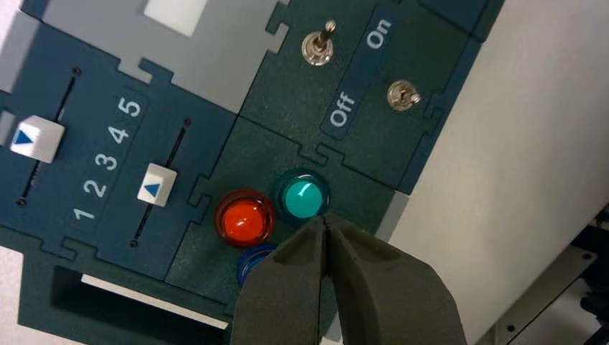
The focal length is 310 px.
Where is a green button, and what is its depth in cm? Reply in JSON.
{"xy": [303, 194], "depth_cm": 16.8}
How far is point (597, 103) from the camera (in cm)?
30.1
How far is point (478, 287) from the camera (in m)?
0.30
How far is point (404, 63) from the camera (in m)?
0.18
